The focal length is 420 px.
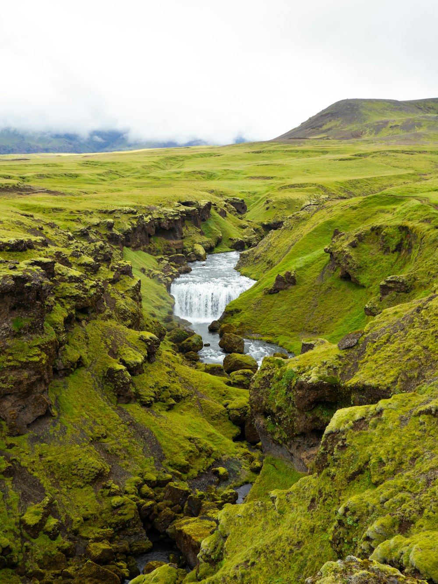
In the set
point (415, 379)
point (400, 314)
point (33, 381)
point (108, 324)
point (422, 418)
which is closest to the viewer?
point (422, 418)

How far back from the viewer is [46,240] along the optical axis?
175ft

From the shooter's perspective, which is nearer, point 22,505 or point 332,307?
point 22,505

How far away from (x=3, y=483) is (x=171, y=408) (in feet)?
56.5

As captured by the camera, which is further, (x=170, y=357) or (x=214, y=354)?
(x=214, y=354)

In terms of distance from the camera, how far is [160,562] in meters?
27.6

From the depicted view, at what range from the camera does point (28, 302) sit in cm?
3553

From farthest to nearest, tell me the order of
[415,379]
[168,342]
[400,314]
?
[168,342] → [400,314] → [415,379]

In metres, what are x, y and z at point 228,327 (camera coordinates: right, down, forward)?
(1.60, 5.70, 68.81)

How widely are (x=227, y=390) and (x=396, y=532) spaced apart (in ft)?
116

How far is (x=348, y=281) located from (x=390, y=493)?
52.2 m

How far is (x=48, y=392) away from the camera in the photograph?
36.5 m

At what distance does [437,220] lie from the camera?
56500 mm

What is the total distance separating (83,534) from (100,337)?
747 inches

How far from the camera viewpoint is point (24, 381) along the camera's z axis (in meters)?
33.1

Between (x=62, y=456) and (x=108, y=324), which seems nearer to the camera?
(x=62, y=456)

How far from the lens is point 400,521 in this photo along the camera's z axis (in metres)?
13.8

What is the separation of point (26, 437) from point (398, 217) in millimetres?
57397

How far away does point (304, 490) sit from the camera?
19.6 m

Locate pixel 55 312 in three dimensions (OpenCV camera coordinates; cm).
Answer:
(-1536, 190, 3984)

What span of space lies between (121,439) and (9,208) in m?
50.2

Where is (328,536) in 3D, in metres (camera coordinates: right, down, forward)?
(4.21, 9.41, 16.28)

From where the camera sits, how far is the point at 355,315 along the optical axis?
58.4 meters
